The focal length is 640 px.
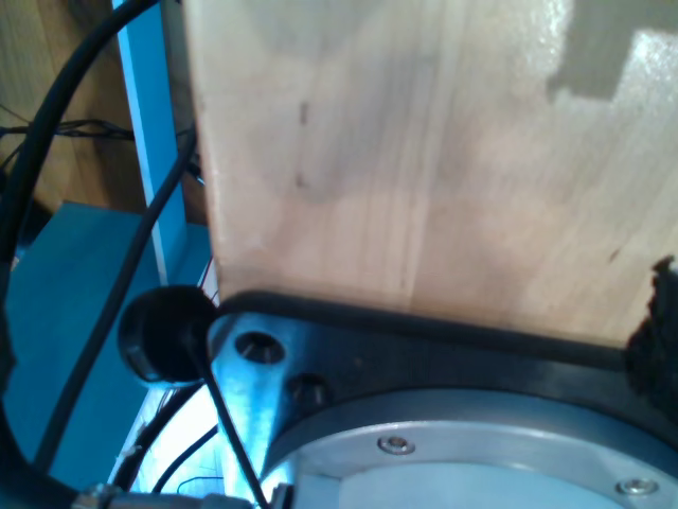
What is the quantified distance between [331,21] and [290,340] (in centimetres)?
7.3

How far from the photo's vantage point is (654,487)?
0.471 ft

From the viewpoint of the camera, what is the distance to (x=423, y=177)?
0.380 ft

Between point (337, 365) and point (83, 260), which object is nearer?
point (337, 365)

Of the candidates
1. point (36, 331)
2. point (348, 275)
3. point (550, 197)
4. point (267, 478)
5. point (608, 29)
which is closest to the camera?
point (608, 29)

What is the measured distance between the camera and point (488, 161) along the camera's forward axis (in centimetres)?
11.1

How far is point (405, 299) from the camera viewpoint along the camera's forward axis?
13.9cm

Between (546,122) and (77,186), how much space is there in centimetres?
143.1

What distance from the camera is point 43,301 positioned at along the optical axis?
1236 millimetres

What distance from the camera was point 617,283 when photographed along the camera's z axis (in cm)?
12.6

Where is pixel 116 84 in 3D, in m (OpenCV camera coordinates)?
(-0.410, -0.323, 1.207)

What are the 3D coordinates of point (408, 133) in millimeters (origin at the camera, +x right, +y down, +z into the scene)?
(12, -21, 110)

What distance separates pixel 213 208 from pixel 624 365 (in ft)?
0.298

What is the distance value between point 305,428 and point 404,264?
0.157ft

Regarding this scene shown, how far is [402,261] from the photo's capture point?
13.1cm

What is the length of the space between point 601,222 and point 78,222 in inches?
55.47

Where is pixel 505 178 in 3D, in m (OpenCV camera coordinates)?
(0.030, -0.014, 0.113)

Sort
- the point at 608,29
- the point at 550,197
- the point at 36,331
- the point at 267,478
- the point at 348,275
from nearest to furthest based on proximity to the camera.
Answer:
the point at 608,29 → the point at 550,197 → the point at 348,275 → the point at 267,478 → the point at 36,331

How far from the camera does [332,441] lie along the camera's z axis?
0.149m

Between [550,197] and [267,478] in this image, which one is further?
[267,478]

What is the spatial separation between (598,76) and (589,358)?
2.48 inches

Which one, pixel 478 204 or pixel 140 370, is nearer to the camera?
pixel 478 204

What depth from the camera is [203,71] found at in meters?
0.108
